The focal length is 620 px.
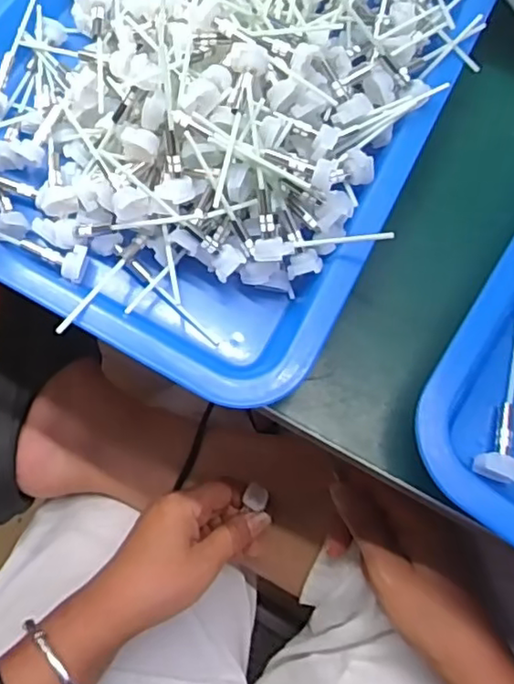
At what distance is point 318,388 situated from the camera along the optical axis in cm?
32.5

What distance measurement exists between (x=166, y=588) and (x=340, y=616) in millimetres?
138

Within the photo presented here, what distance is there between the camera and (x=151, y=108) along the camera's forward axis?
0.280m

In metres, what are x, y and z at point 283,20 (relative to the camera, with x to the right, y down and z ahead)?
(0.014, -0.173, 0.312)

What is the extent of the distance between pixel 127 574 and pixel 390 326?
237mm

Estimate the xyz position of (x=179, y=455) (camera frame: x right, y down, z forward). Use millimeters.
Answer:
(-65, 87, 513)

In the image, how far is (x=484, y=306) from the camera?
1.014 ft

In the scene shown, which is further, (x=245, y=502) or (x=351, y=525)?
(x=245, y=502)

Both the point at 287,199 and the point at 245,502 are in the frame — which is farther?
the point at 245,502

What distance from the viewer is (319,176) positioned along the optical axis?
0.283 meters

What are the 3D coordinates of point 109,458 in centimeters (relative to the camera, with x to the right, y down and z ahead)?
(-12.2, 9.0, 51.1)

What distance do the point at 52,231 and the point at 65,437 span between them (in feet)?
0.824

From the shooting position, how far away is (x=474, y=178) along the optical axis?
1.204 feet

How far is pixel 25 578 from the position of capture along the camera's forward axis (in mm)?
516

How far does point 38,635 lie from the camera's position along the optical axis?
39.8 centimetres

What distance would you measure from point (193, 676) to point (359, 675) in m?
0.129

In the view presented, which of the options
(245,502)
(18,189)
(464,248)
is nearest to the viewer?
(18,189)

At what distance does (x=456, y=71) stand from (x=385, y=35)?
4.5 centimetres

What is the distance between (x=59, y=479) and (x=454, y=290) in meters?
0.350

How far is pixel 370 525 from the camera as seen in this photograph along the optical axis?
0.420 meters

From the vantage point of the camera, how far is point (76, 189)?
1.012 feet

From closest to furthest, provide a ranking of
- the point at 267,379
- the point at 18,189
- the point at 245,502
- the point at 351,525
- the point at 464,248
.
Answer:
the point at 267,379 < the point at 18,189 < the point at 464,248 < the point at 351,525 < the point at 245,502
